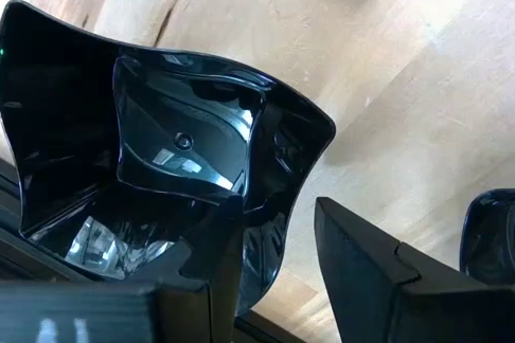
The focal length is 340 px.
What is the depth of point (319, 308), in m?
0.16
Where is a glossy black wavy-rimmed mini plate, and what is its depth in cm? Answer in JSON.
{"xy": [153, 131], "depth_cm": 12.4}
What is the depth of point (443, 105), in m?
0.11
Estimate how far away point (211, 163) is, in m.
0.13
